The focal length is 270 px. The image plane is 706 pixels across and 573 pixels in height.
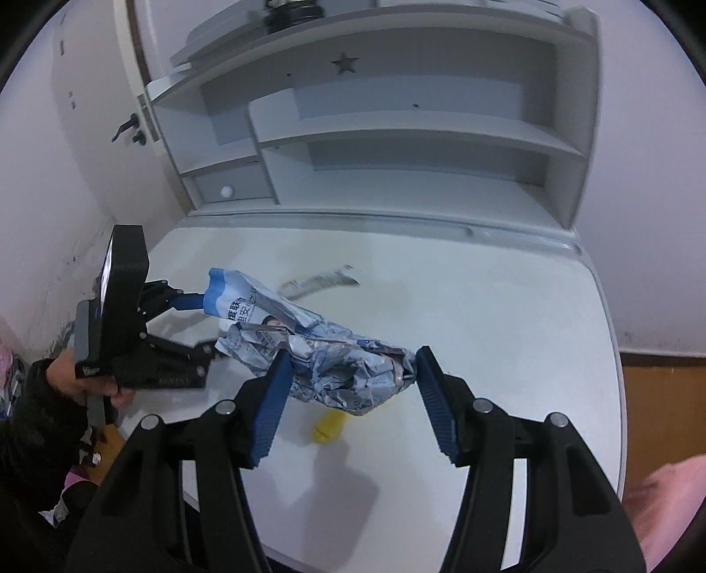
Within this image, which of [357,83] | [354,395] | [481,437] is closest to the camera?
[481,437]

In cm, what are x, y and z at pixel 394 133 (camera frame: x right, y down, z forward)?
(5.0, -19.4, 29.5)

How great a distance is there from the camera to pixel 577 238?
28.2cm

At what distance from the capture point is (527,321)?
22.4 centimetres

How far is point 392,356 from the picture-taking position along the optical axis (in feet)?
0.398

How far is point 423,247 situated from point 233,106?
0.501 m

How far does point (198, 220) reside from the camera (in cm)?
48.4

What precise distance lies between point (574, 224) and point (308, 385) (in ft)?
1.286

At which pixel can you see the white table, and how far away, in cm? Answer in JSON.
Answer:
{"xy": [486, 317], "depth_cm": 23.6}

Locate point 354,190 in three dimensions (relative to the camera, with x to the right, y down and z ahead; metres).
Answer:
(0.001, -0.165, 0.433)

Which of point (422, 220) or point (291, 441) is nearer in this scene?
point (291, 441)

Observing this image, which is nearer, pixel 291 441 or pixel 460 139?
pixel 291 441

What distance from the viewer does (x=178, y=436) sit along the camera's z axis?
0.201 feet

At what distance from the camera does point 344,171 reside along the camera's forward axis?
49.7 cm

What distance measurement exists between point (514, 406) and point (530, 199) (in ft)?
1.115

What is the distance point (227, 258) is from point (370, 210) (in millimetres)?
220

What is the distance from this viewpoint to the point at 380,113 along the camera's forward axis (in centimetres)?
37.0

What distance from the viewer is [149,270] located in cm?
40.1
